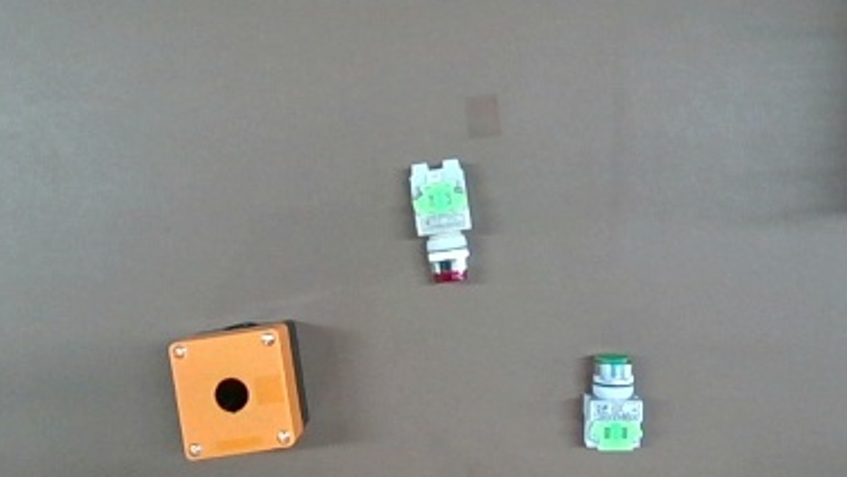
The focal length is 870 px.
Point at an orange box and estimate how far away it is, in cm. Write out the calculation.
Position in the image: (239, 374)
Edge pixels: (230, 328), (247, 451)
Apparent size = √((247 − 230)² + (451 − 328)²) = 124 px
Actual size ≈ 7.9 cm
Distance = focal length × actual size / apparent size = 870 × 7.9 / 124 = 55.4 cm
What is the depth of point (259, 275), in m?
0.61
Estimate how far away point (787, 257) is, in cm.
62.0
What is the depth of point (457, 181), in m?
0.60
